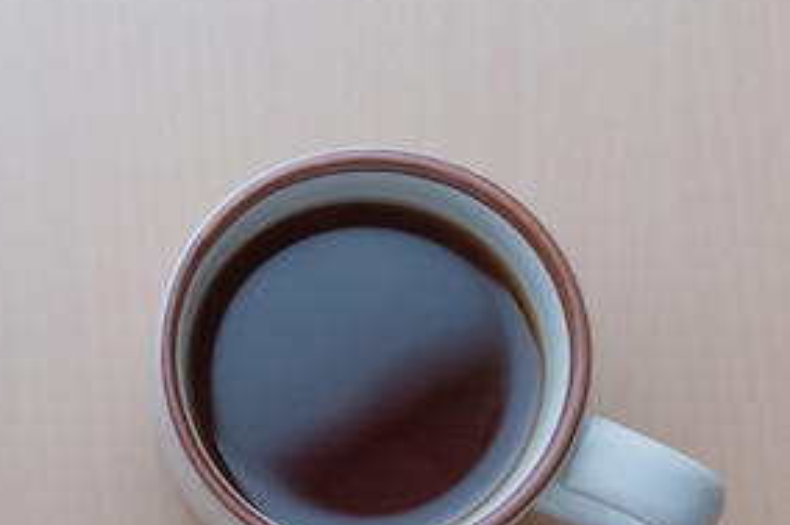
Q: depth from camera for point (157, 73)
(Unit: cm)
A: 66.9
Q: depth from camera for the black coffee seen at (365, 373)
(Unit: cm)
A: 62.8
Q: depth from camera for the mug handle seen at (635, 490)
(Unit: cm)
A: 59.6
